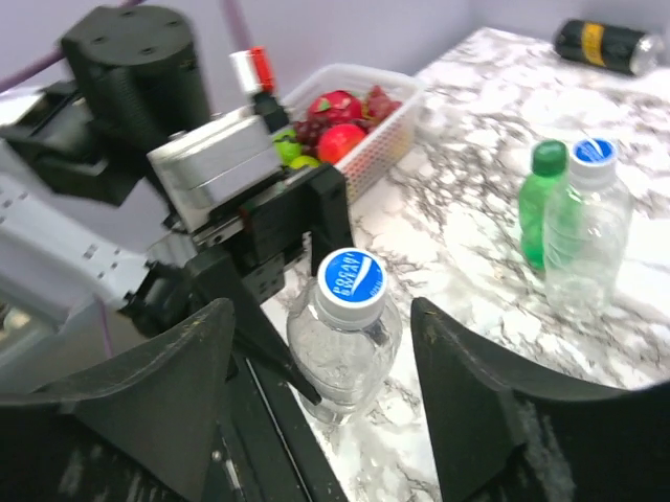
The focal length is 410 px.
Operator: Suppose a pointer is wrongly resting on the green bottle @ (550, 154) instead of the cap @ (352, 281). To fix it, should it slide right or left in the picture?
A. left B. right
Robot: A.
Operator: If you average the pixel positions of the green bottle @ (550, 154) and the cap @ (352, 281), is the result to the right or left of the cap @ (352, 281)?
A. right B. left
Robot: A.
